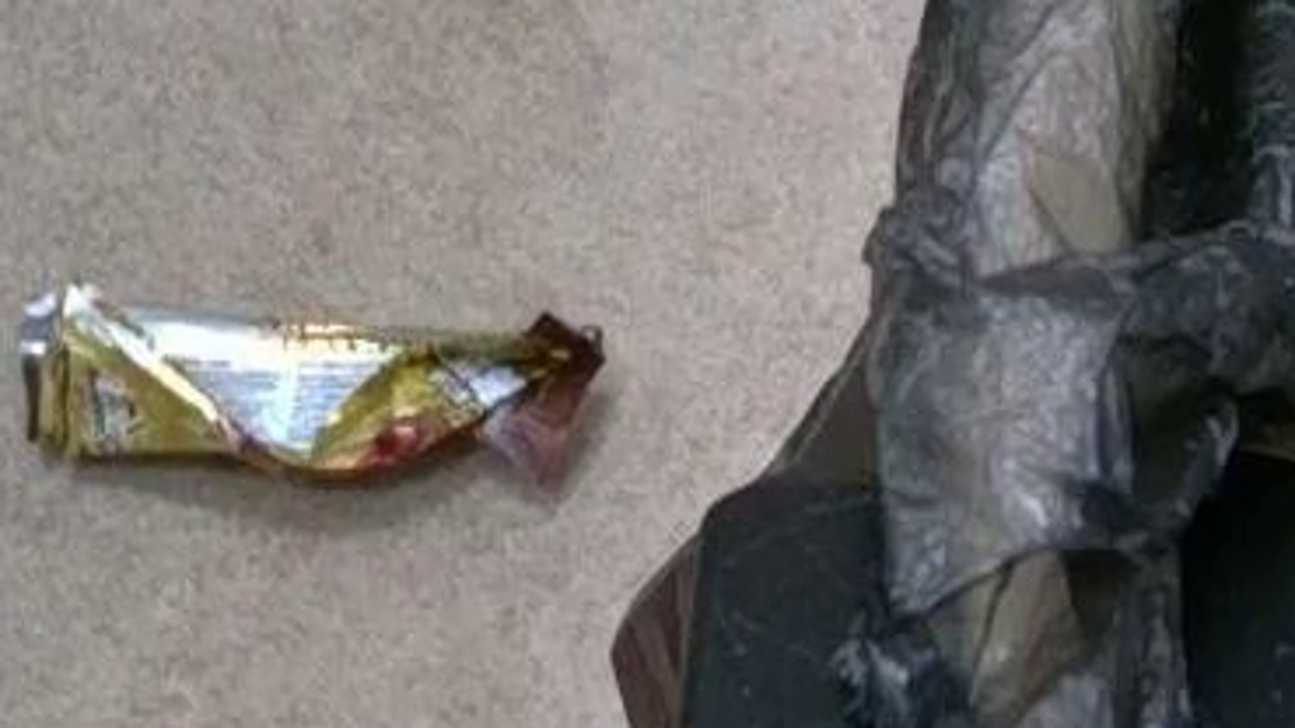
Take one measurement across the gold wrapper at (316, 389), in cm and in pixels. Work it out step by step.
Physical size ≈ 17.7 cm
Opposite edges: (26, 370), (578, 407)
Apparent size = √((578 - 26)² + (407 - 370)²) = 553 px
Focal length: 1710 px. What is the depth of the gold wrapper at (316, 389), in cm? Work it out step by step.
Distance from the camera = focal length · physical size / apparent size = 1710 · 17.7 / 553 = 54.7 cm
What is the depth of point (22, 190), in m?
0.619
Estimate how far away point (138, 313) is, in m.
0.567
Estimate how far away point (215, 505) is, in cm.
56.1
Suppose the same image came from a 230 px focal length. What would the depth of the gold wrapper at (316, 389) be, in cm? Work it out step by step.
Distance from the camera = focal length · physical size / apparent size = 230 · 17.7 / 553 = 7.4 cm
